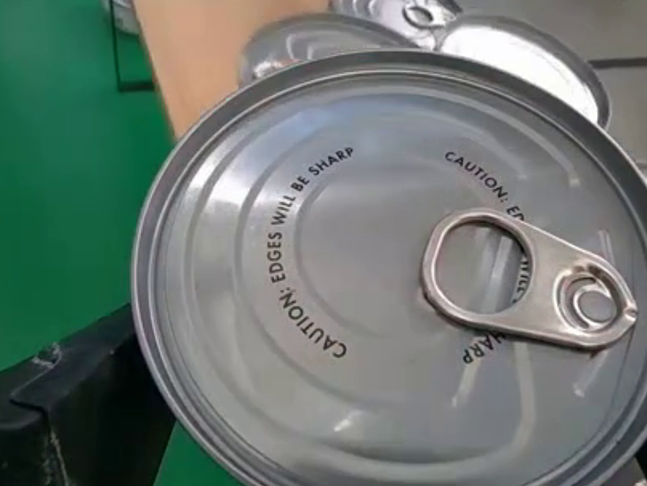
Question: Shift needed to aim at the silver-topped tin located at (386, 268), excluding any forward motion in cm? Answer in JSON. Positive means right and up.
Answer: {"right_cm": -0.5, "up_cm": 1.8}

Question: the depth at the silver-topped tin in cm? Answer in JSON.
Answer: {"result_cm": 8.5}

